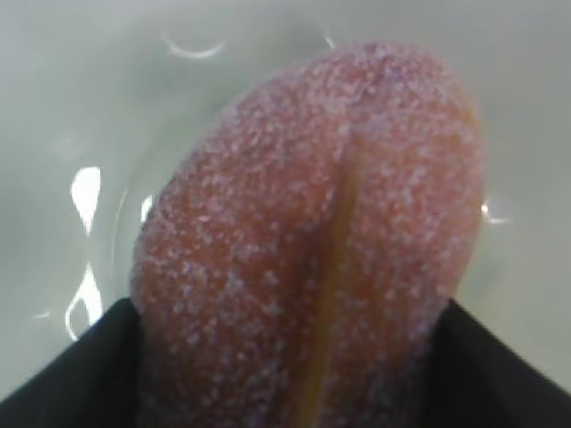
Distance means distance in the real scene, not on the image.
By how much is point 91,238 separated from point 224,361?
8.9 centimetres

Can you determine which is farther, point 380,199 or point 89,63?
point 89,63

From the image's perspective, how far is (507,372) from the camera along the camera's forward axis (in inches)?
3.61

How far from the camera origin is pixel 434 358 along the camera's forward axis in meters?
0.112

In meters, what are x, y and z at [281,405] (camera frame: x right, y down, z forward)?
(-0.001, 0.030, 0.100)

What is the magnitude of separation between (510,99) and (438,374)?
99 millimetres

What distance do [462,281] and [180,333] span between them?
0.106 metres

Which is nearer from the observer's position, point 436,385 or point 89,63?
point 436,385

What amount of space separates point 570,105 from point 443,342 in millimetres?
107

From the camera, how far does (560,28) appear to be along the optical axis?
0.582 ft

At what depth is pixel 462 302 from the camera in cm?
18.4

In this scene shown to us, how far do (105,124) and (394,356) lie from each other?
106 millimetres

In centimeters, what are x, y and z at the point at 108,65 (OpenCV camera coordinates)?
(-4.7, -4.0, 16.4)

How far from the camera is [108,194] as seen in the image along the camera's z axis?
174mm

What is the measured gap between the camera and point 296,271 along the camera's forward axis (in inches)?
3.83

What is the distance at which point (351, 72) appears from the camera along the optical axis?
0.104 m

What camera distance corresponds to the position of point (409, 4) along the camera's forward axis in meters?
0.164

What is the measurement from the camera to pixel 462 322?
10.8 centimetres

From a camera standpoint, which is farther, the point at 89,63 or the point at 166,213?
the point at 89,63

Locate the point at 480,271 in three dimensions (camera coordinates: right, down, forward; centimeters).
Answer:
(5.6, 1.6, 18.3)

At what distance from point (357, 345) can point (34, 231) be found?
0.355 feet
